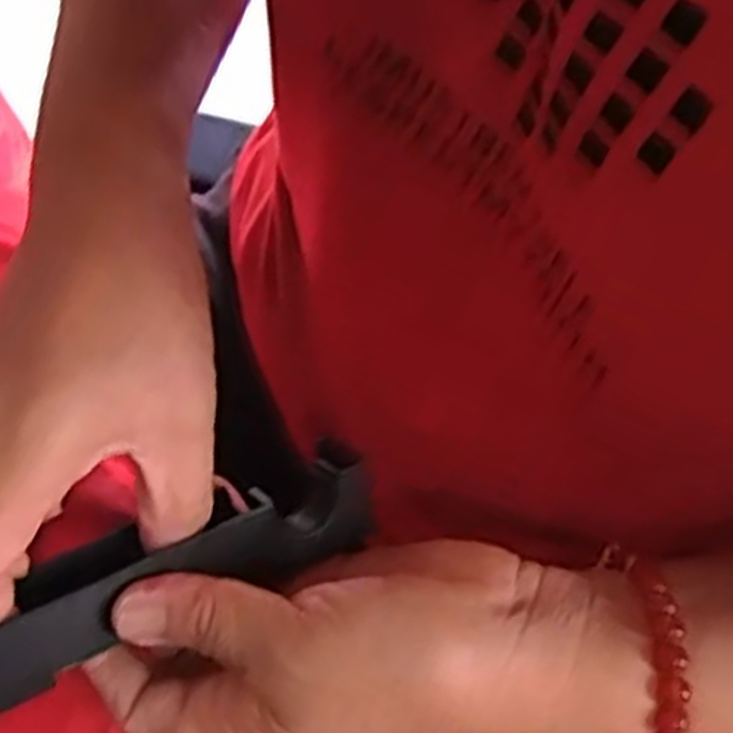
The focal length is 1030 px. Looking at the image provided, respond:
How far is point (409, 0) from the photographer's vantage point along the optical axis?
0.919 feet

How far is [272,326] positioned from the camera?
0.428 m

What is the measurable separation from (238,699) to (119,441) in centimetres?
8.1

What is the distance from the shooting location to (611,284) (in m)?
0.271

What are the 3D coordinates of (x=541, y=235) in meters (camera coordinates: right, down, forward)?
(0.043, -0.031, 0.288)

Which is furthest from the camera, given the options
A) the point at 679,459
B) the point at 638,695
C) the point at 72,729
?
the point at 72,729

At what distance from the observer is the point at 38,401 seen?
0.267 meters

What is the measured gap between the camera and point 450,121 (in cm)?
29.8

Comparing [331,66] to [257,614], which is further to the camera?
[331,66]

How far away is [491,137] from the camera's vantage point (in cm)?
29.3

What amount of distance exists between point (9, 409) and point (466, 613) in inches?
5.26

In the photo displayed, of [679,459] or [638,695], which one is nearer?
[638,695]

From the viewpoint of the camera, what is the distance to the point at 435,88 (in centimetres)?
29.4

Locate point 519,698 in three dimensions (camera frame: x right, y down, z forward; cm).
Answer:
(4.0, 8.7, 26.8)

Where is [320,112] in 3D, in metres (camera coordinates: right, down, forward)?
(-0.016, -0.075, 0.336)

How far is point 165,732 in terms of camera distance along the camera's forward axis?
297mm

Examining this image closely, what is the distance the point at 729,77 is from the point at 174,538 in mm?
180

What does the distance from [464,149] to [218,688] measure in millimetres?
164

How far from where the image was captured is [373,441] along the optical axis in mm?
399

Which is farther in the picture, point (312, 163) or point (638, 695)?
point (312, 163)

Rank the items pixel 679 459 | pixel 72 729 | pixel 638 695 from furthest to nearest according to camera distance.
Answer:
1. pixel 72 729
2. pixel 679 459
3. pixel 638 695

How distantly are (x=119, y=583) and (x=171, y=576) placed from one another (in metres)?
0.016

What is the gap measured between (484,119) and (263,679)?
15.7cm
